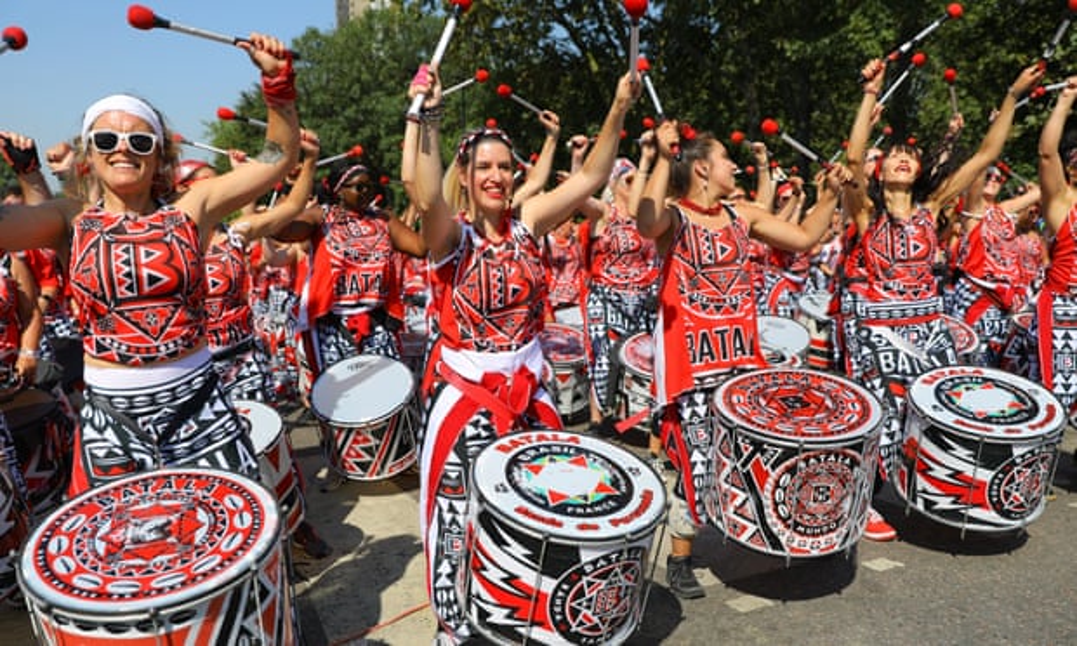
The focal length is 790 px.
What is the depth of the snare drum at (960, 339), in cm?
547.3
